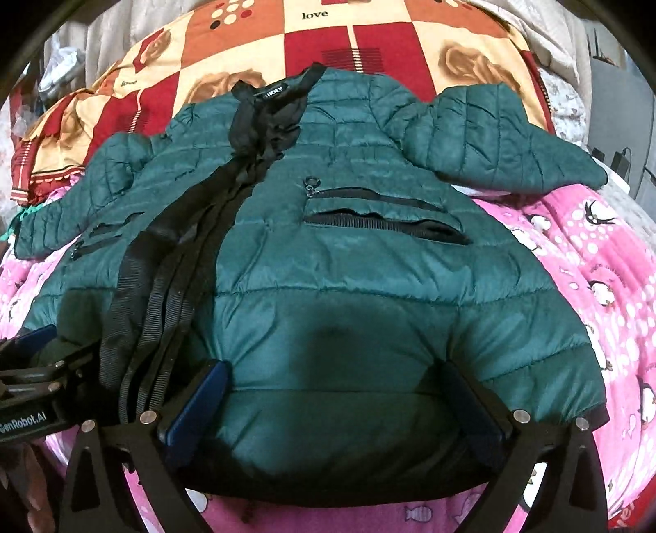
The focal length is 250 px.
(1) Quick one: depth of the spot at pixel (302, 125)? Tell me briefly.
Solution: About 32.1 centimeters from the camera.
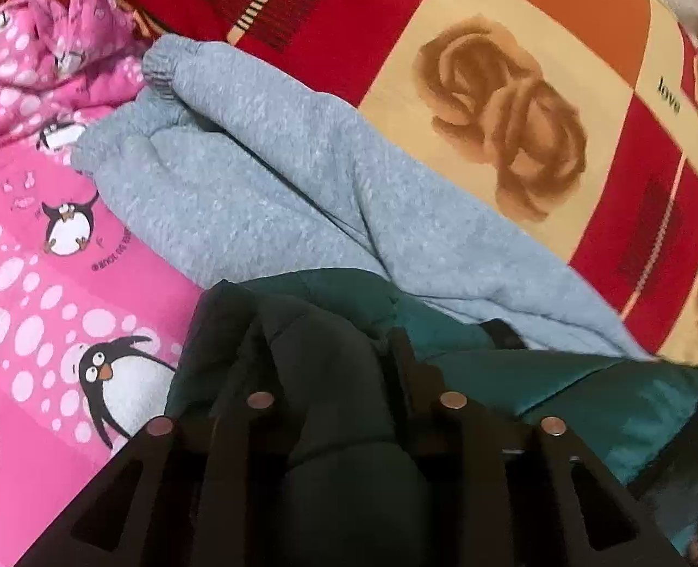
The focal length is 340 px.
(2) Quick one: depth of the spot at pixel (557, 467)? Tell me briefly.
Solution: About 5.5 centimeters from the camera.
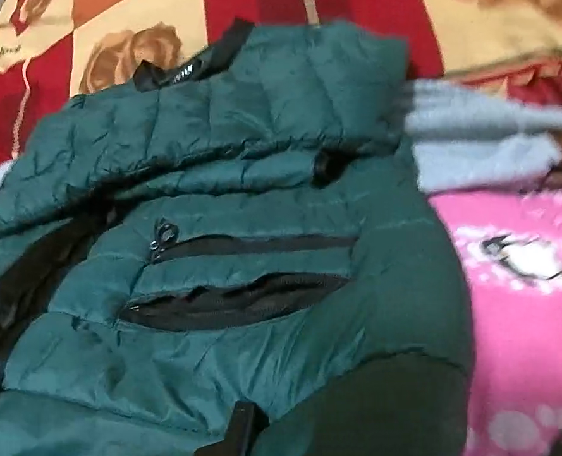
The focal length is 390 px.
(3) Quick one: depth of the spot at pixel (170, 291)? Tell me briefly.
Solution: About 18.4 centimeters from the camera.
